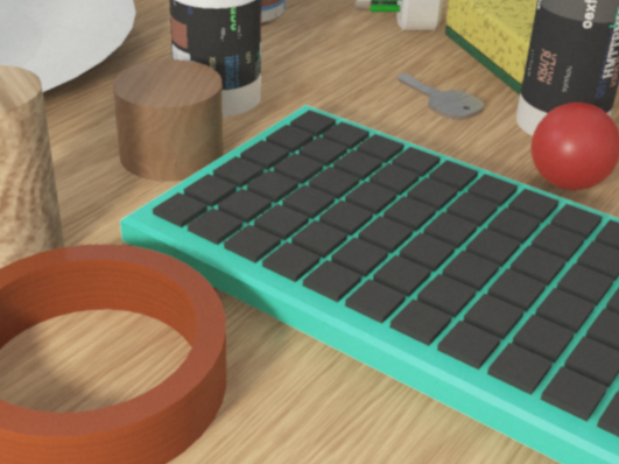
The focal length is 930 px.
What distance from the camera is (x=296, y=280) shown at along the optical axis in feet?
1.137

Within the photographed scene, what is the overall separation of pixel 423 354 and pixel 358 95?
221 millimetres

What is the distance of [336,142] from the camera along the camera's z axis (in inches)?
16.98

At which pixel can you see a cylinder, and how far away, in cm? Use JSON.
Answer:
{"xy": [168, 118], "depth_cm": 40.8}

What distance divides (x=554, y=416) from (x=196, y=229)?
0.154 metres

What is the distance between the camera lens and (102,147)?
45.0 cm

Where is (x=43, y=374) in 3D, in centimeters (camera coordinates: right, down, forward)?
(-9.3, 5.0, 32.2)

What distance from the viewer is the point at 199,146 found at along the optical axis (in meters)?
0.423

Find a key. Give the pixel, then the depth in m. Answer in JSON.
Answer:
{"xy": [445, 100], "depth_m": 0.496}

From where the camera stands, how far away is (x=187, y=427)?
0.957 feet

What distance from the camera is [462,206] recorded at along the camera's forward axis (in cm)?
38.7

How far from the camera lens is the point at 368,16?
0.595 meters

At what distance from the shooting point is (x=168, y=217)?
374mm

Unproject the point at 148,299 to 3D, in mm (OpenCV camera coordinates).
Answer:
(-60, 25, 344)
